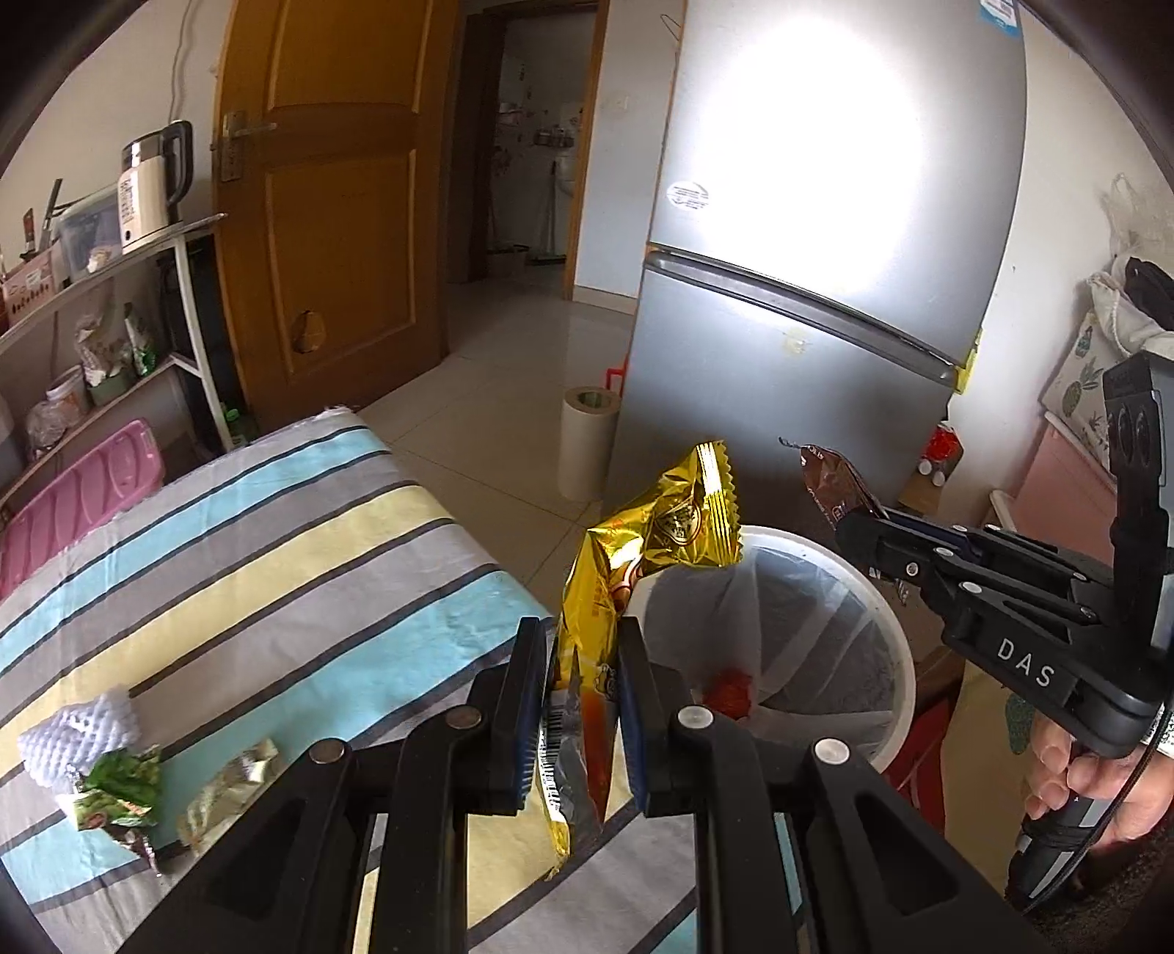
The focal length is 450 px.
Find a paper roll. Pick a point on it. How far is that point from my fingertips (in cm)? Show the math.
Where the fingertips would meet: pixel (581, 631), depth ~ 13.1 cm
Paper roll: pixel (588, 409), depth ~ 93.5 cm
Ahead = object depth - fingertip depth = 93.5 - 13.1 = 80.4 cm
Right of the fingertips ~ 1.4 cm
Down from the fingertips ~ -25.5 cm
Total distance = sqrt(ahead**2 + right**2 + down**2) = sqrt(80.4**2 + 1.4**2 + (-25.5)**2) = 84.4 cm
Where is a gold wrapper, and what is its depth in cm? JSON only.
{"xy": [687, 521], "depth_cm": 12.0}
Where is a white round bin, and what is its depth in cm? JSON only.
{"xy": [821, 647], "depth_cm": 37.9}
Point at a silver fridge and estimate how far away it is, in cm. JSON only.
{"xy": [858, 269], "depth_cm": 42.9}
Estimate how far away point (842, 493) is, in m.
0.158
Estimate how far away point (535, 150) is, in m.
2.556
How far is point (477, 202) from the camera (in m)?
2.276
